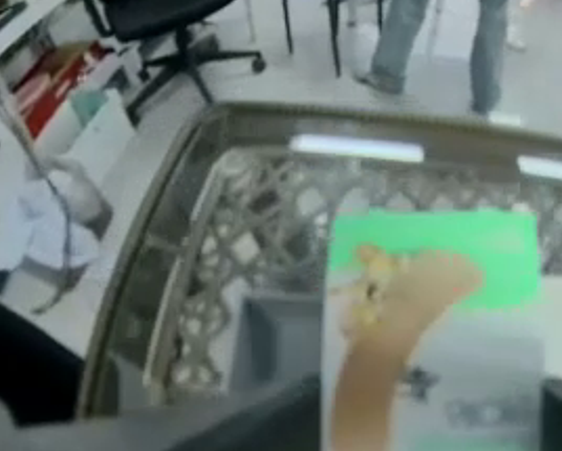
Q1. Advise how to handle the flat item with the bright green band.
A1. Grip it gently by an edge and keep it flat so it doesn't bend or crease.

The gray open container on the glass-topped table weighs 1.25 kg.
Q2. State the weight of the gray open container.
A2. The gray open container weighs 1.25 kg.

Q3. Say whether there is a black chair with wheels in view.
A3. Yes, there is one.

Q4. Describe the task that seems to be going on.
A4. A flat printed item seems to be being picked up or moved over a glass-topped table.

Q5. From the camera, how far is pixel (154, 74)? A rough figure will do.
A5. 1.73 m

